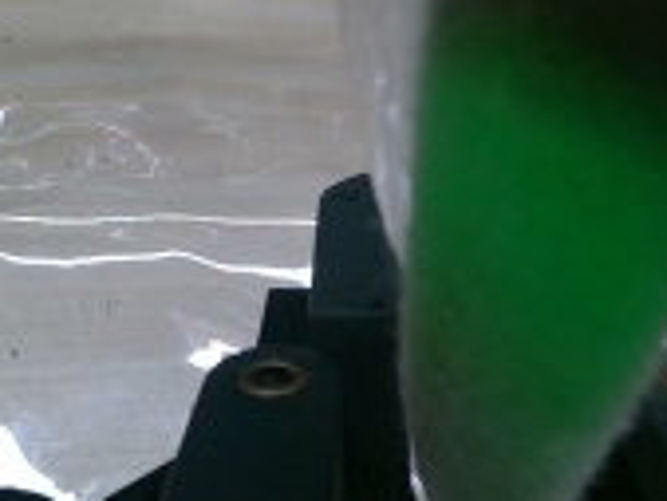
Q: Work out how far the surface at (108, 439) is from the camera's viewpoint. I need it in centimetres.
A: 18.1 centimetres.
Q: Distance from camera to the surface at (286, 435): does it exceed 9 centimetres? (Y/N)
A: N.
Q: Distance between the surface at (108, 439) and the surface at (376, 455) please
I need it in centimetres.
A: 11.2 centimetres.
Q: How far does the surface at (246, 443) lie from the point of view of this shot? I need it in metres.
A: 0.067 metres.
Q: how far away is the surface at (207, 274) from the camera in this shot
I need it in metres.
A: 0.203 metres.
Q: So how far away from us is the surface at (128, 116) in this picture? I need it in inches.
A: 9.0 inches.
